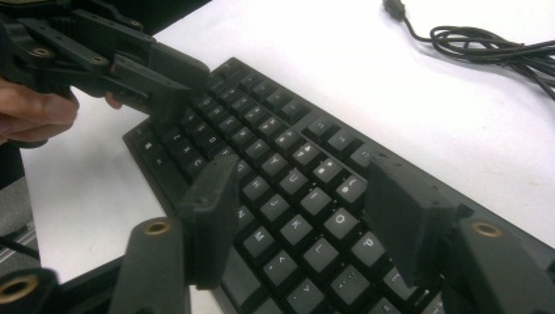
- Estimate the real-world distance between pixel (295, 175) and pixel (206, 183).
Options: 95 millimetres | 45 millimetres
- 95 millimetres
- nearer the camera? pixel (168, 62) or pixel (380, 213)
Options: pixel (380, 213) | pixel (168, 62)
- pixel (380, 213)
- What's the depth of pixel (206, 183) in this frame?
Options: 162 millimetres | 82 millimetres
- 82 millimetres
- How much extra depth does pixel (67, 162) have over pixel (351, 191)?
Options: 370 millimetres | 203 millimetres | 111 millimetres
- 111 millimetres
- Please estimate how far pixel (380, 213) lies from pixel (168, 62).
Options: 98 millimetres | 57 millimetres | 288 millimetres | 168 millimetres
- 168 millimetres
